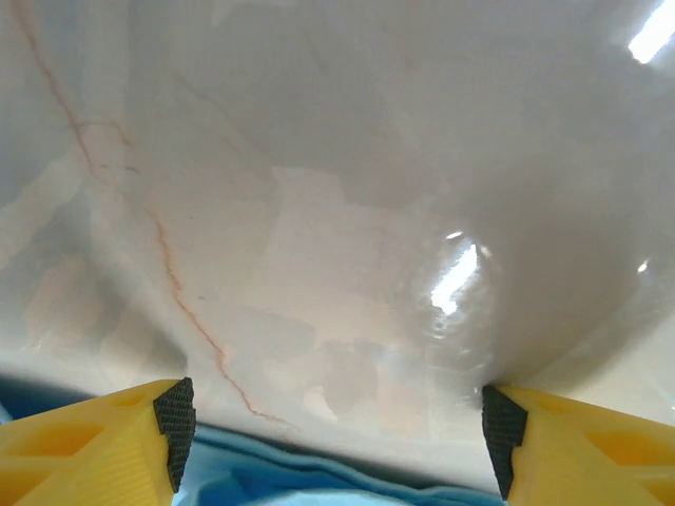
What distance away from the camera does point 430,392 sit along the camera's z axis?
9.5 cm

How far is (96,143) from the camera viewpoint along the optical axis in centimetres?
6.0

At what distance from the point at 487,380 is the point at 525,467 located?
0.064 feet

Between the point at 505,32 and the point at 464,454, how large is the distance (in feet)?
0.362

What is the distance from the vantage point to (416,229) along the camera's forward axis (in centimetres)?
6.5

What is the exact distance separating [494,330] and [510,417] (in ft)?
0.060

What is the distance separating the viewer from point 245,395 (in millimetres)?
101

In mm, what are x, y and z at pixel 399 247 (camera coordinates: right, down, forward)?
(10, -1, 67)

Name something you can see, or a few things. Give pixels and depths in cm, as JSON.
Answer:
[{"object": "blue hem", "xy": [316, 480], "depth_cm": 12.3}]

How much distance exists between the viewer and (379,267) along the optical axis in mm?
71

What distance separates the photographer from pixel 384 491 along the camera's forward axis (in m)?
0.128

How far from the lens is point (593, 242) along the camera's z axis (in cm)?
6.3

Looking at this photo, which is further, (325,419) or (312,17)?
(325,419)

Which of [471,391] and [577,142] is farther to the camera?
[471,391]

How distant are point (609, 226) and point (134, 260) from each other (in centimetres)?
7.9

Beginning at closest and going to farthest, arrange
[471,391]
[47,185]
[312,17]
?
1. [312,17]
2. [47,185]
3. [471,391]

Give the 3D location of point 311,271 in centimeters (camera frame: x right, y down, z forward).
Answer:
(-0.4, 0.3, 7.3)

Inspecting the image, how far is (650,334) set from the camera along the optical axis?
76 millimetres
